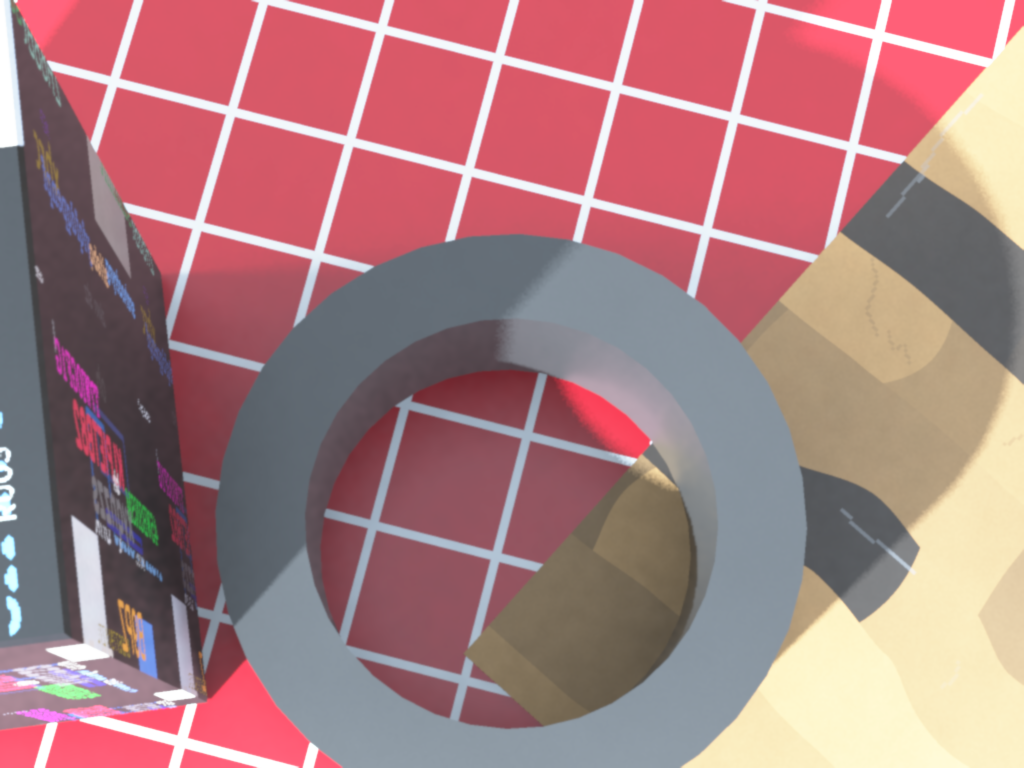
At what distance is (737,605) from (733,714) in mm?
20

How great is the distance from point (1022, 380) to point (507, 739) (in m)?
0.14

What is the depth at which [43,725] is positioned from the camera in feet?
1.45

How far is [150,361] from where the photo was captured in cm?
41.9

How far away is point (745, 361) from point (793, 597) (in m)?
0.04

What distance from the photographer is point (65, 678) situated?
0.34 meters

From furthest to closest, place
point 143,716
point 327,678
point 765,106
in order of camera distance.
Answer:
point 765,106 → point 143,716 → point 327,678

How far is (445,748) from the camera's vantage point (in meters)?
0.40

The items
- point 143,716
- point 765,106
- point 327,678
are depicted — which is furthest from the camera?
point 765,106

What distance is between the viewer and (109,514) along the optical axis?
0.34 metres

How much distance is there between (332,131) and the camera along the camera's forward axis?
0.47 m

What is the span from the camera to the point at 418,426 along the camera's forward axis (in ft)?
1.50

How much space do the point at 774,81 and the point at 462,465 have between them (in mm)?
107

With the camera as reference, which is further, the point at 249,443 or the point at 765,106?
the point at 765,106

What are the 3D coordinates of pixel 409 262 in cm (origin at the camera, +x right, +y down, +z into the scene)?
(-1.9, -2.3, 41.3)

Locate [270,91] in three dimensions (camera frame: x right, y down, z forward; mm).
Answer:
(-52, -62, 469)

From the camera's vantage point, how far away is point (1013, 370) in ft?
1.51

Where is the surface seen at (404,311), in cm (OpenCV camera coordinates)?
(-2.0, -1.4, 41.1)

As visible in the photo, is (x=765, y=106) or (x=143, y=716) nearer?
(x=143, y=716)

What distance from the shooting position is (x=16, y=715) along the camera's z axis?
1.334 feet

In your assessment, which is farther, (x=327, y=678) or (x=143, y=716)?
(x=143, y=716)

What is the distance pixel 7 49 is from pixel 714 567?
16.8cm

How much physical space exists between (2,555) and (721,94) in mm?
232
